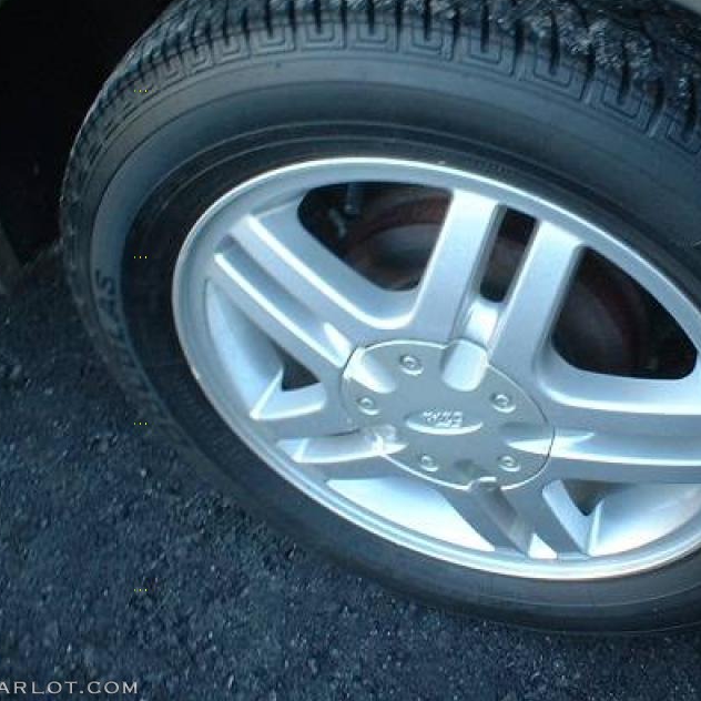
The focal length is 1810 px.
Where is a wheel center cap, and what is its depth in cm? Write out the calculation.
Pixel: (447, 414)
Opposite edges: (347, 368), (545, 456)
Size in pixels = sqrt((545 - 347)**2 + (456 - 368)**2) = 217 px
Actual size ~ 15.9 cm
Distance from the camera = focal length * actual size / size in pixels = 1810 * 15.9 / 217 = 132.6 cm
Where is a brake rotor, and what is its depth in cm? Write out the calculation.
Pixel: (581, 318)
Opposite edges: (356, 217), (648, 336)
Size in pixels = sqrt((648 - 356)**2 + (336 - 217)**2) = 315 px
Actual size ~ 23.4 cm
Distance from the camera = focal length * actual size / size in pixels = 1810 * 23.4 / 315 = 134.5 cm
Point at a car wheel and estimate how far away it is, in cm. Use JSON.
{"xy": [498, 277], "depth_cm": 132.6}
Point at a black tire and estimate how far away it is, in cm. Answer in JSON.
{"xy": [567, 141], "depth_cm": 114.1}
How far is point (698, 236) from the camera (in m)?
1.15
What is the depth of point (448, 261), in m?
1.24
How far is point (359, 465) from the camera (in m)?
1.42
